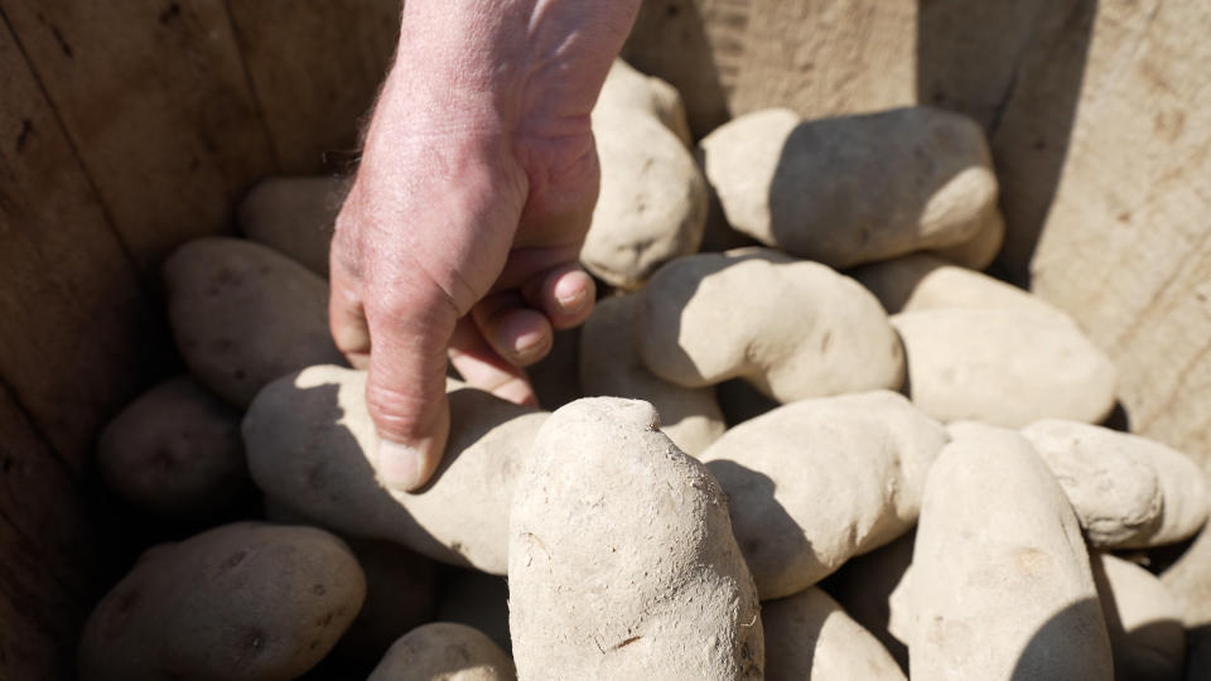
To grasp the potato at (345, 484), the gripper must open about 5.6 cm.
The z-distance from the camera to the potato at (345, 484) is 36.8 cm.
